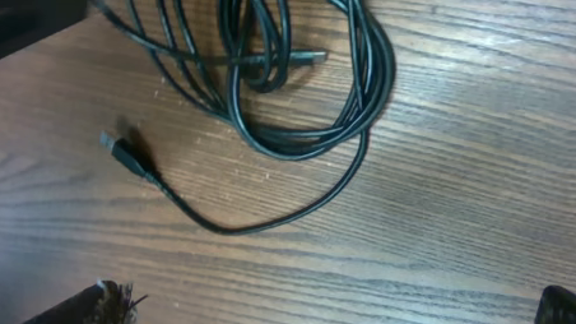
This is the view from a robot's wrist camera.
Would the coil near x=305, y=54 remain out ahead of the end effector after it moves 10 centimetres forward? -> yes
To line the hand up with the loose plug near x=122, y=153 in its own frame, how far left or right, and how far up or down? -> 15.2 centimetres left and 4.9 centimetres down
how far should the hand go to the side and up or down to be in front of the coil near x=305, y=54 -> 2.0 centimetres left and 2.3 centimetres up
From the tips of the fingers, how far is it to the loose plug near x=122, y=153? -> 24.7 centimetres
